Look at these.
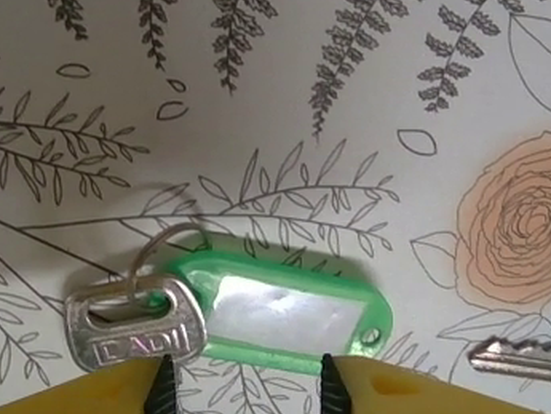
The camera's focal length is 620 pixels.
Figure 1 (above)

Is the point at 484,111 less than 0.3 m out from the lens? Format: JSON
{"value": true}
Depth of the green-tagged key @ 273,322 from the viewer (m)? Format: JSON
{"value_m": 0.123}
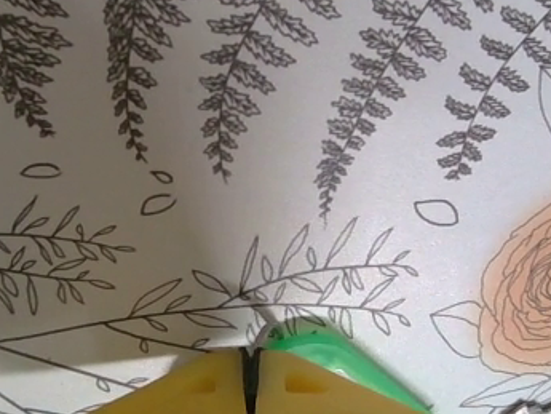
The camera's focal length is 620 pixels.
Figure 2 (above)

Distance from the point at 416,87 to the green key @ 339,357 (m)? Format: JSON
{"value_m": 0.048}
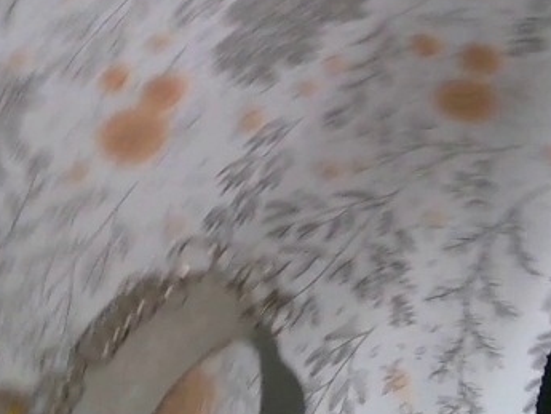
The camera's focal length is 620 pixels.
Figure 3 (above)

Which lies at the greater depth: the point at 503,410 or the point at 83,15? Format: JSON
{"value": "point at 83,15"}
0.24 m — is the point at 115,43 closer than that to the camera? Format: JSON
{"value": false}
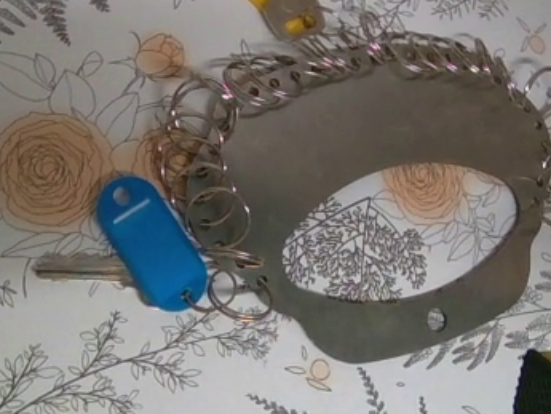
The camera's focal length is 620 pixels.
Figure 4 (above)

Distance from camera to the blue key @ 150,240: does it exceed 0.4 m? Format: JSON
{"value": false}
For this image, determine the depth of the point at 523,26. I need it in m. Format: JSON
{"value_m": 0.298}
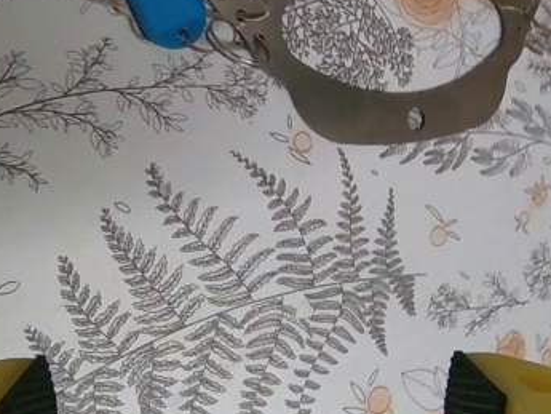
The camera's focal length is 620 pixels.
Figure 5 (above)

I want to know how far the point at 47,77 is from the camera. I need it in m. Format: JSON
{"value_m": 0.171}
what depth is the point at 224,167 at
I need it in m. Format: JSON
{"value_m": 0.202}
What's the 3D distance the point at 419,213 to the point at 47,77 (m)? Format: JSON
{"value_m": 0.148}
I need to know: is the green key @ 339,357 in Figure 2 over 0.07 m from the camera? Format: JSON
{"value": true}
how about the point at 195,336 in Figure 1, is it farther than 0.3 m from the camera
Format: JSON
{"value": false}
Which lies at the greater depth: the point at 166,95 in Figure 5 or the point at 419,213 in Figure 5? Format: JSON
{"value": "point at 419,213 in Figure 5"}
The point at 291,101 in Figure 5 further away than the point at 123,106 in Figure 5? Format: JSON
{"value": true}
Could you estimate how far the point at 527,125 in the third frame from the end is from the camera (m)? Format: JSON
{"value_m": 0.400}
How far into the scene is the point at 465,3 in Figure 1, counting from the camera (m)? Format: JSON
{"value_m": 0.109}
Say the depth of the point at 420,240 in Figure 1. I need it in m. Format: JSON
{"value_m": 0.127}
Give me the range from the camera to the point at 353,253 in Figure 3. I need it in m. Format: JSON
{"value_m": 0.355}
